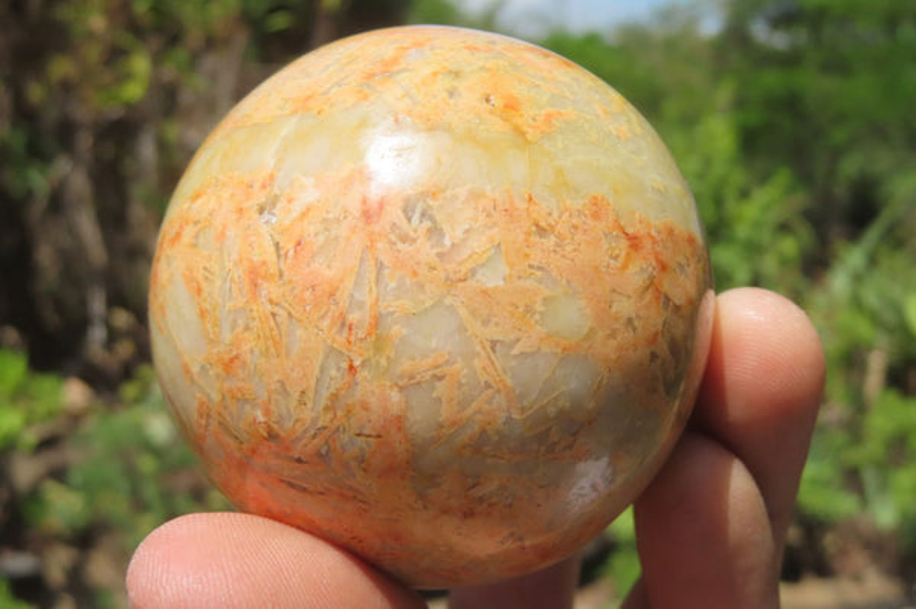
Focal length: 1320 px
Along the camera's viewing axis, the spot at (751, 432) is 17.5cm out.
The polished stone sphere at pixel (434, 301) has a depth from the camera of 14.2cm.
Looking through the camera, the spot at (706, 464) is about 17.2cm away.
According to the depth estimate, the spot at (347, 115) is 14.8cm from the camera.
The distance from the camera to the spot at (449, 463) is 14.4cm.
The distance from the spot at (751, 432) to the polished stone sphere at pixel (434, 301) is 5.6cm.
